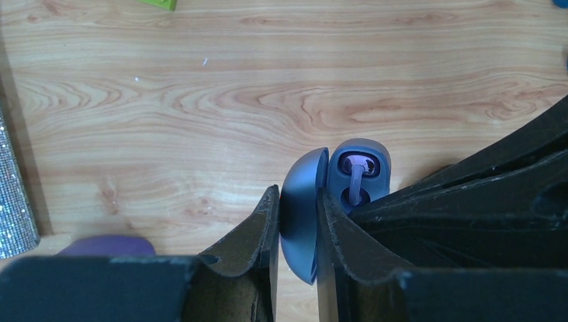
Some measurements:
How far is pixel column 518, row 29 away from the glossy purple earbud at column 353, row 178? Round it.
0.26 m.
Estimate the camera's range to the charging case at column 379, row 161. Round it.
0.14 m.
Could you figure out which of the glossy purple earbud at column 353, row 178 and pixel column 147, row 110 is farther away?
Pixel column 147, row 110.
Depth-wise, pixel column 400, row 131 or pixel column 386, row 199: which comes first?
Pixel column 386, row 199.
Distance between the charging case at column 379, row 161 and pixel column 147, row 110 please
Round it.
0.24 m.
